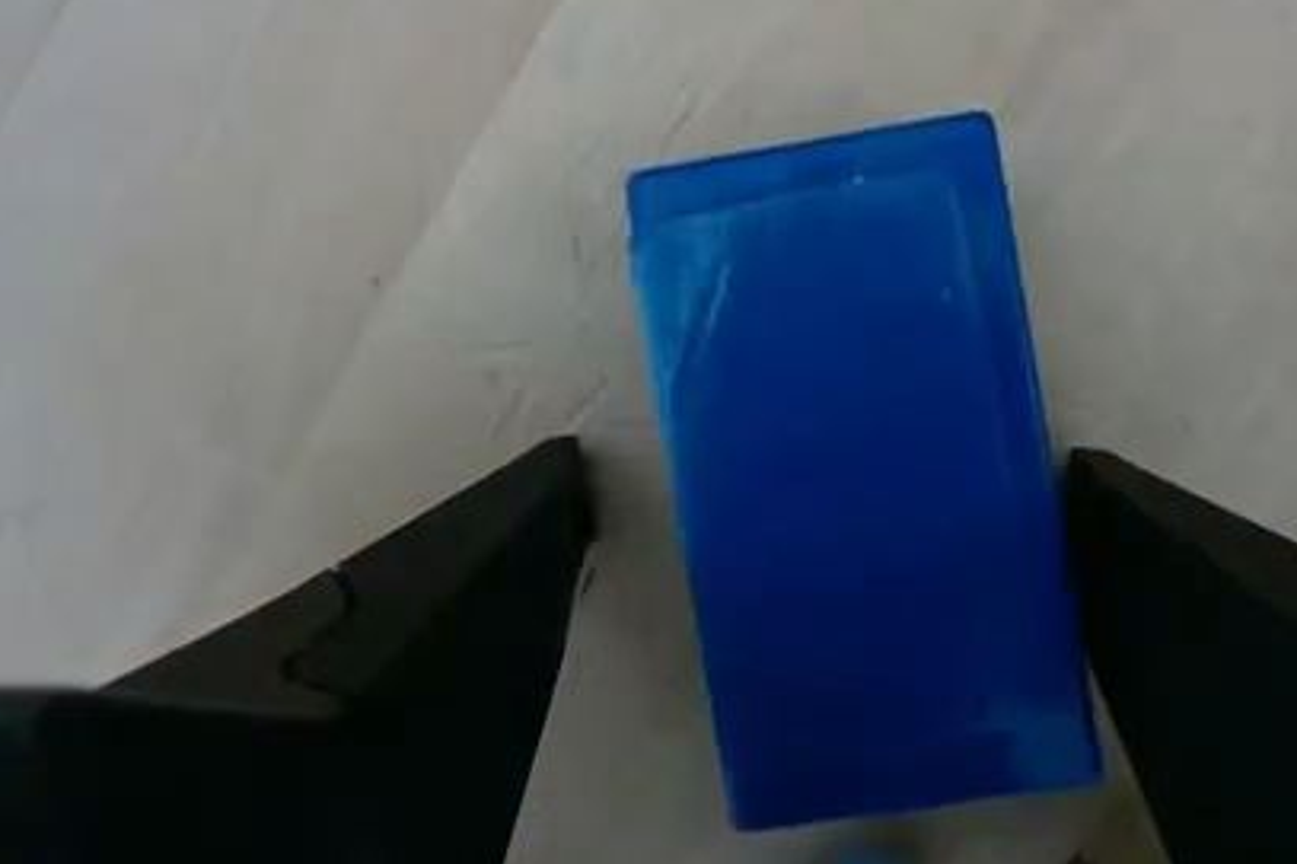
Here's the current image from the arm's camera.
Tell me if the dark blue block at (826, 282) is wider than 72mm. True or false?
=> False
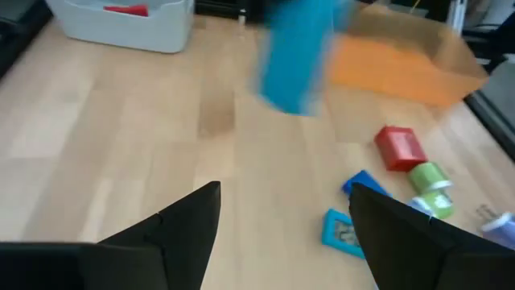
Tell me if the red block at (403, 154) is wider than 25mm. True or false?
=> True
